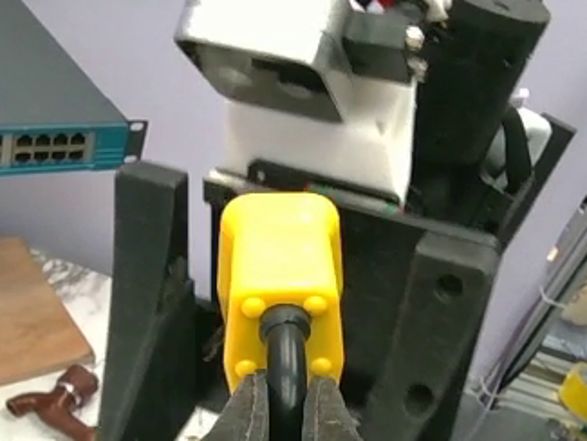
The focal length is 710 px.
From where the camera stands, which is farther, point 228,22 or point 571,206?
point 571,206

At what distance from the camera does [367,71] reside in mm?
192

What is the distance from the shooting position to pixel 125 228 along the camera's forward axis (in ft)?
0.717

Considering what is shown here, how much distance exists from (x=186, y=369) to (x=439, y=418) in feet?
0.288

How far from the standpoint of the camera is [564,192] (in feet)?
2.743

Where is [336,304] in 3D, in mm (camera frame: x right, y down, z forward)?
(9, 17, 144)

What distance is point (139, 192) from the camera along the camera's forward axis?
21.4 centimetres

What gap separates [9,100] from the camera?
1.865 feet

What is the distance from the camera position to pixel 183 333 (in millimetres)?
232

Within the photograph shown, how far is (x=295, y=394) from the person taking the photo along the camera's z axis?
12.9 centimetres

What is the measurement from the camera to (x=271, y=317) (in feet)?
0.466

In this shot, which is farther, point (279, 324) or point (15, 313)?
point (15, 313)

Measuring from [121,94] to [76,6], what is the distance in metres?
0.102

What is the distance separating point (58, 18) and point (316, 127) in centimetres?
67.8

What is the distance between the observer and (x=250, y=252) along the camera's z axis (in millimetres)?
151

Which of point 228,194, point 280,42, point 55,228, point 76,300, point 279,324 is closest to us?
point 279,324

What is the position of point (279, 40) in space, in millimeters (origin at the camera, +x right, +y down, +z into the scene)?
(-3, -43, 178)

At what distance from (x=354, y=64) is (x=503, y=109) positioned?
92mm

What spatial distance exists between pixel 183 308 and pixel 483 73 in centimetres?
13.0

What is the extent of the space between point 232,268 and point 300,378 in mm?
30

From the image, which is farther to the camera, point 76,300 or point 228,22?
point 76,300

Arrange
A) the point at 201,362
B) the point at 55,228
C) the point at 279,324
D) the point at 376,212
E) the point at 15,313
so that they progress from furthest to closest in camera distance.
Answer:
the point at 55,228
the point at 15,313
the point at 201,362
the point at 376,212
the point at 279,324

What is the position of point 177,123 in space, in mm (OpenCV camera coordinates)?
(-134, -111, 853)
